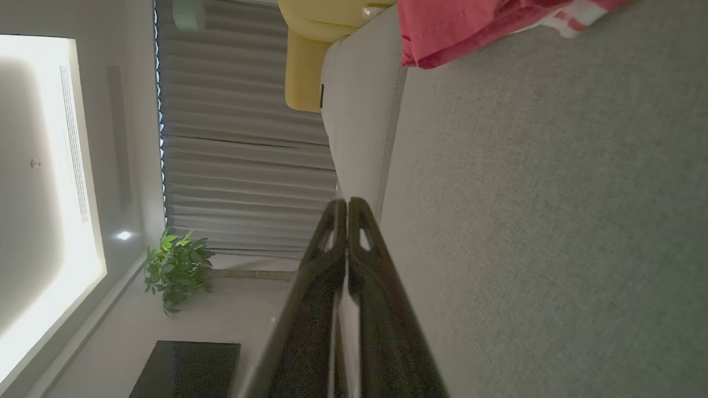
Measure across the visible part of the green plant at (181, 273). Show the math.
Actual size ≈ 60.4 cm
Edges: (144, 270), (205, 275)
Size in the image = √((205 - 144)² + (275 - 270)²) = 61 px
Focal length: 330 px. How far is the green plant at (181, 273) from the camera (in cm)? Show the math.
Distance = focal length × actual size / size in the image = 330 × 60.4 / 61 = 326.8 cm
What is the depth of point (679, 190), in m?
0.107
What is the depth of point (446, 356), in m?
0.232
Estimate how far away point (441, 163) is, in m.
0.265
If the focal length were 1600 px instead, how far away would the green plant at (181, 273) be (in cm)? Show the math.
Distance = focal length × actual size / size in the image = 1600 × 60.4 / 61 = 1584.3 cm
